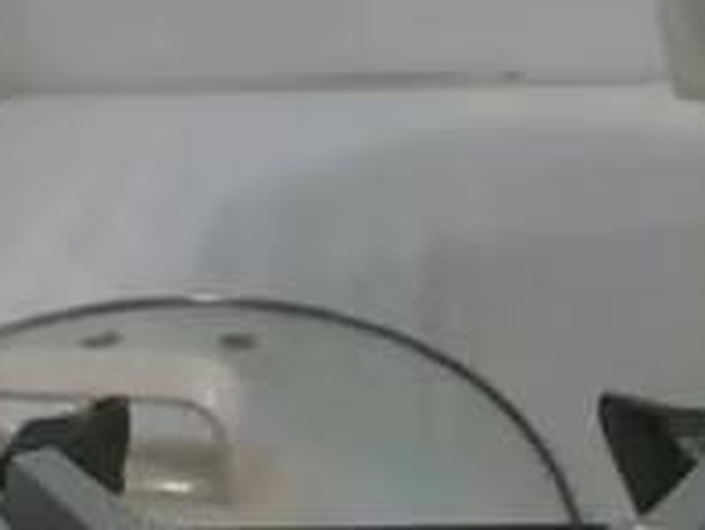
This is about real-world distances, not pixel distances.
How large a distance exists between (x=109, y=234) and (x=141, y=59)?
19.4cm

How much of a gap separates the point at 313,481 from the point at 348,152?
10.53 inches

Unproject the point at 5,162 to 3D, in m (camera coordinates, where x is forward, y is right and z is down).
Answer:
(0.632, -0.190, -0.056)

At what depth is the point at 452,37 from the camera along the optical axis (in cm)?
69.0

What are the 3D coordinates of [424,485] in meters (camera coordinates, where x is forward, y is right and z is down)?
(0.389, 0.022, 0.070)

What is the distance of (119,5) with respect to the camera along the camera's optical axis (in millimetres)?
697

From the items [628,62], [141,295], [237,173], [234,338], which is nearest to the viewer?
[234,338]

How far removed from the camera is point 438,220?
552 millimetres

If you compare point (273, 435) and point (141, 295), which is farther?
point (141, 295)

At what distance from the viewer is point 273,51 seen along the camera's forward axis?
704mm

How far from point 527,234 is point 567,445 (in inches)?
5.86

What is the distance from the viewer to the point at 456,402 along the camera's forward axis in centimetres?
42.3

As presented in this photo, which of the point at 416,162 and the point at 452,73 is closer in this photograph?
the point at 416,162

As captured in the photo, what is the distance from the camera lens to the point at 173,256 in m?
0.54

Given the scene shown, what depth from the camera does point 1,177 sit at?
618 millimetres

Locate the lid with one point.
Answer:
[230,367]

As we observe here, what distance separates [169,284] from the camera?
513 millimetres

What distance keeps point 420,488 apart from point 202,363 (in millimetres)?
93
